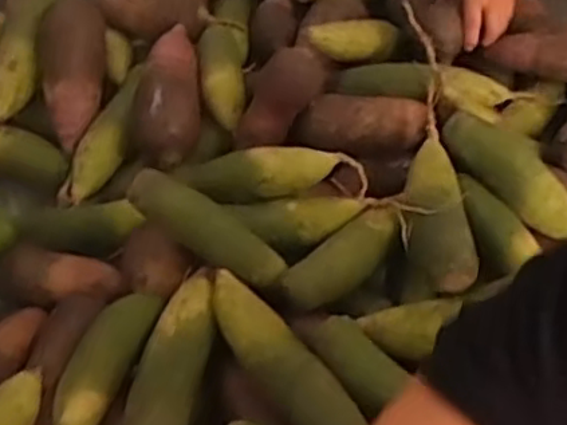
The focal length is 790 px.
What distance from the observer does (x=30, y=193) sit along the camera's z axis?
3.251 feet

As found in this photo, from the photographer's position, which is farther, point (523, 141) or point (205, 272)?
point (523, 141)

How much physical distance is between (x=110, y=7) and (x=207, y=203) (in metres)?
0.37

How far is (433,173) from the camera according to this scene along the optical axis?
0.83m

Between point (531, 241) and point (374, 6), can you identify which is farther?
point (374, 6)

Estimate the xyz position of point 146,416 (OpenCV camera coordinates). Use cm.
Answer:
(-11.6, 17.4, 67.9)

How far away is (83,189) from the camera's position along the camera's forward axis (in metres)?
0.92

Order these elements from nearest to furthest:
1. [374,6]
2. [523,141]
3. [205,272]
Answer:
[205,272] < [523,141] < [374,6]

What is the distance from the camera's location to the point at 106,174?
3.014 feet

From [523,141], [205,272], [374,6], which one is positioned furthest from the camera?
[374,6]

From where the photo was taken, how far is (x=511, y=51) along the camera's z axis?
101.5 centimetres

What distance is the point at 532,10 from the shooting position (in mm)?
1172

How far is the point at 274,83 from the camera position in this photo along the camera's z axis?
88.9cm

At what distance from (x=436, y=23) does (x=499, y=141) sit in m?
0.24

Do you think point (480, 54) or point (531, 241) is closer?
point (531, 241)

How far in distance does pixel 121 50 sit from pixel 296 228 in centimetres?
39.0

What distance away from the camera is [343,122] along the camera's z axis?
91.7 cm

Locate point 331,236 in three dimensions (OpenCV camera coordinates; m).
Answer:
(0.049, 0.024, 0.794)

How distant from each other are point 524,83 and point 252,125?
390 millimetres

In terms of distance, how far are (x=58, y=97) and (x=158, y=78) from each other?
0.387ft

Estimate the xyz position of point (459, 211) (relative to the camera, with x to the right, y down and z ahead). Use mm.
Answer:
(174, -1, 770)

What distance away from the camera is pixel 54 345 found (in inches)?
30.94

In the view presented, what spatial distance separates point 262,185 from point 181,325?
0.17m
